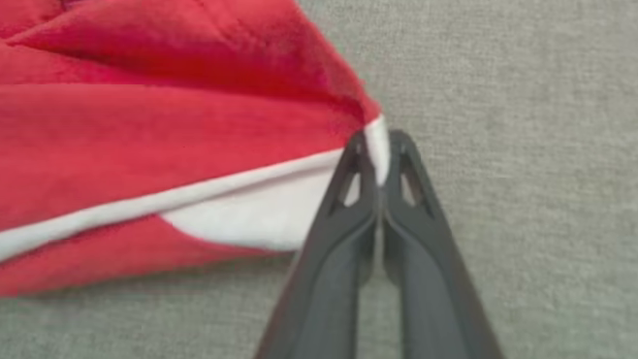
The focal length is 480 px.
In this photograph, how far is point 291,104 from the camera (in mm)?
142

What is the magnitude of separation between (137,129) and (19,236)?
41 millimetres

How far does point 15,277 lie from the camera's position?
143 mm

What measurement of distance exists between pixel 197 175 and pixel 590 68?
0.417 ft

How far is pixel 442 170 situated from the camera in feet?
0.450

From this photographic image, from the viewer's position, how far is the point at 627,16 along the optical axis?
14.9 cm

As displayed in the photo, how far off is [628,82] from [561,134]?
0.031m

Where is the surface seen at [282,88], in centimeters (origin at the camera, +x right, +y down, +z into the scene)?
(-1.1, -2.7, 14.2)

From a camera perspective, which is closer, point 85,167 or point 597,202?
point 597,202

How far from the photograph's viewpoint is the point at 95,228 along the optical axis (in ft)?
0.464

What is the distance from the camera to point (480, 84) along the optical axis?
0.148m

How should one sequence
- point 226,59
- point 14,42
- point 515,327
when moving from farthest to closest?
point 14,42 > point 226,59 > point 515,327

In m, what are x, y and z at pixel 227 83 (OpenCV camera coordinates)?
(-0.027, -0.029, 0.146)

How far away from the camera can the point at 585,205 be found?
4.80 inches

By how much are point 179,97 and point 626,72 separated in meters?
0.140

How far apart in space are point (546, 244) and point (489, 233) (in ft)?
0.049

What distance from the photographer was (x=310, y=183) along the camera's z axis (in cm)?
13.1

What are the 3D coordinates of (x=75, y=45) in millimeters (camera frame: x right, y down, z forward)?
(-77, -43, 157)

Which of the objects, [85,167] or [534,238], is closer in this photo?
[534,238]

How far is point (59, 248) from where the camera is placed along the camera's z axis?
0.142 m

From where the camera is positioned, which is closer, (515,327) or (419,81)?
(515,327)

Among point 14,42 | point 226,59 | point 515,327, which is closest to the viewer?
point 515,327
